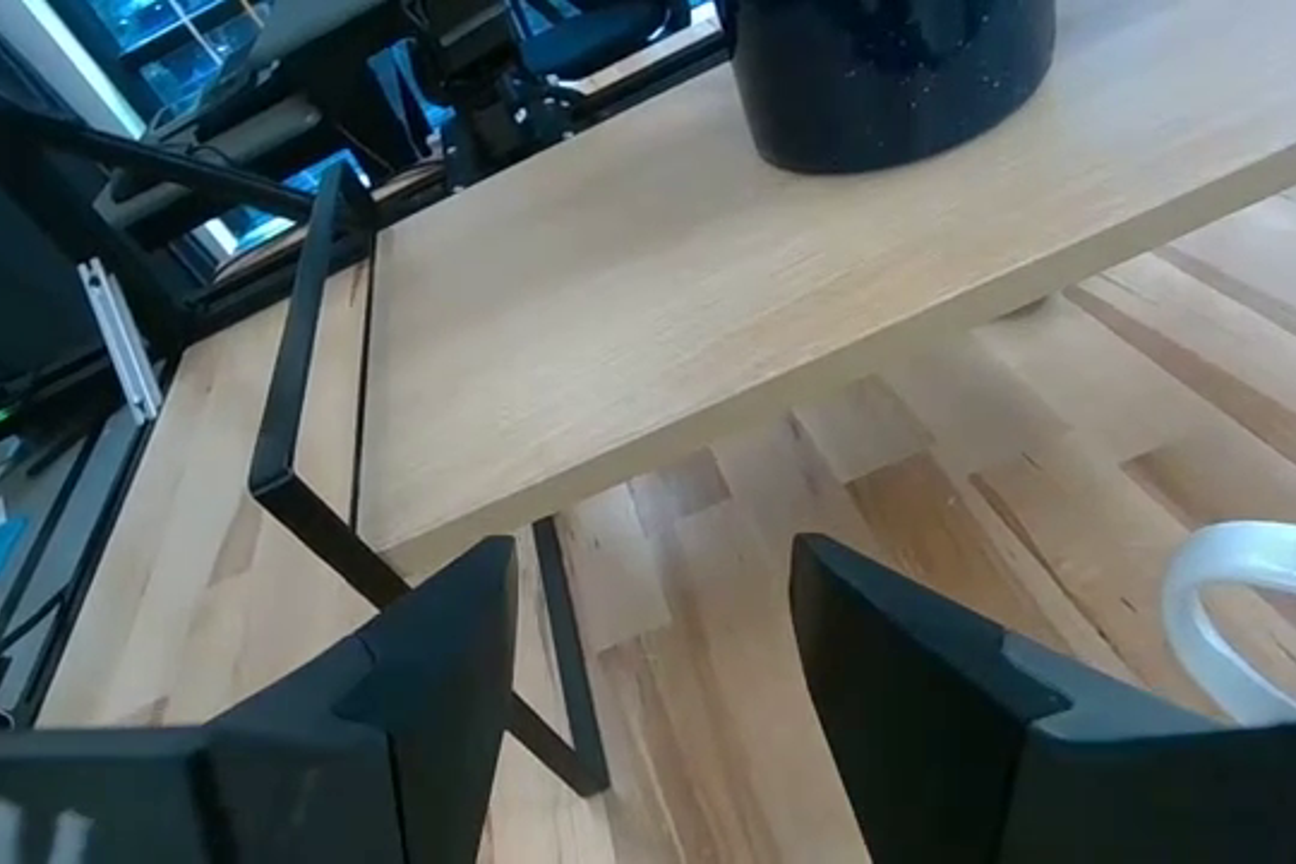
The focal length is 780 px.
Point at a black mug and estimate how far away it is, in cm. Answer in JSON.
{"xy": [877, 80], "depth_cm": 20.9}
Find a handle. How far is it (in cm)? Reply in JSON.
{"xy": [1273, 555], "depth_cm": 15.5}
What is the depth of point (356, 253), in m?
0.322
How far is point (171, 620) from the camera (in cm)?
45.0
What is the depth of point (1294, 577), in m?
0.152
